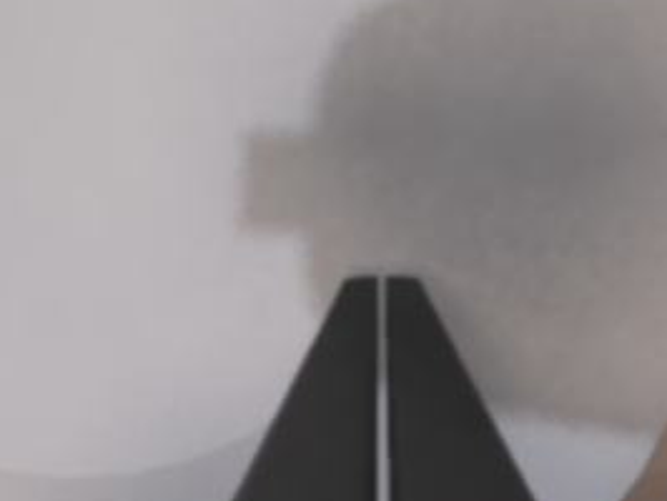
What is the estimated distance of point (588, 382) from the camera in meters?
0.169

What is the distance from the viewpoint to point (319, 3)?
17.5cm

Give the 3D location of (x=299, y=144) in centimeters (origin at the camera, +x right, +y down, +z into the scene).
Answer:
(-0.6, -1.8, 17.9)

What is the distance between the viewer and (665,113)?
16.2 cm

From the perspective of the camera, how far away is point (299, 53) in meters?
0.177

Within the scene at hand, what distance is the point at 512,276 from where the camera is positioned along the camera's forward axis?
172 mm

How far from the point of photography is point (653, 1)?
0.160 m

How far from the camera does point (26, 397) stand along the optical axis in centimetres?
19.0

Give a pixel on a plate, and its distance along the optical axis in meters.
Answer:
(109, 98), 0.181 meters

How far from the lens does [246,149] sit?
180mm
